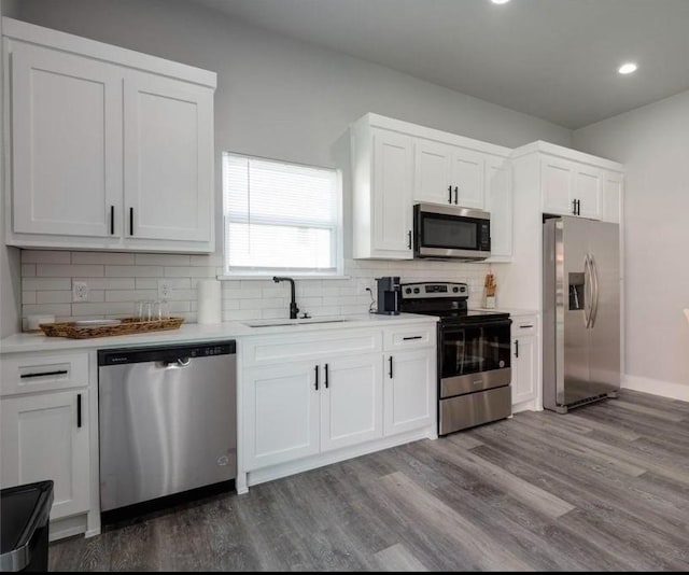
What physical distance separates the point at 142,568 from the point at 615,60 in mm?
4773

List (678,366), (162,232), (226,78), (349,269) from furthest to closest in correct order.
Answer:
1. (678,366)
2. (349,269)
3. (226,78)
4. (162,232)

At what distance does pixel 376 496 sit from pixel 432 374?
3.45 feet

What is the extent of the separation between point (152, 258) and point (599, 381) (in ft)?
13.4

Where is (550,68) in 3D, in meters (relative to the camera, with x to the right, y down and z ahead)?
(1.84, -1.96, 3.46)

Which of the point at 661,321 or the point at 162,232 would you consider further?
the point at 661,321

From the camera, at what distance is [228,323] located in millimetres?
2650

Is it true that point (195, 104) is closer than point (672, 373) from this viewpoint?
Yes

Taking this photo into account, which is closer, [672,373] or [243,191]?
[243,191]

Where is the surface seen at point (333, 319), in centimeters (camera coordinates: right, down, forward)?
(-9, 25, 301)

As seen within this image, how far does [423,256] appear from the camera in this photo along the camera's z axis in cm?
329

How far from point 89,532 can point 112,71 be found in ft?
7.71

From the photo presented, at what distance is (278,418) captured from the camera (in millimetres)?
2326

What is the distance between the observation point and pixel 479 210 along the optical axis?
3.59 meters

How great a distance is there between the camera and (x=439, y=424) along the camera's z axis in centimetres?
295

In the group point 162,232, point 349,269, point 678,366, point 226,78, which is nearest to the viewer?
point 162,232

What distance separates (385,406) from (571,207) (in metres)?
2.83

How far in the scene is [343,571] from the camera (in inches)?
63.6

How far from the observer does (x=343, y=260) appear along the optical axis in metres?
3.26

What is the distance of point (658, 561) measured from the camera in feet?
5.45

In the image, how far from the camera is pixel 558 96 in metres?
4.00

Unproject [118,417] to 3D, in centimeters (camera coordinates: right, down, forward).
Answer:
(-109, 63, 187)

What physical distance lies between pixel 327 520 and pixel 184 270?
1766 mm
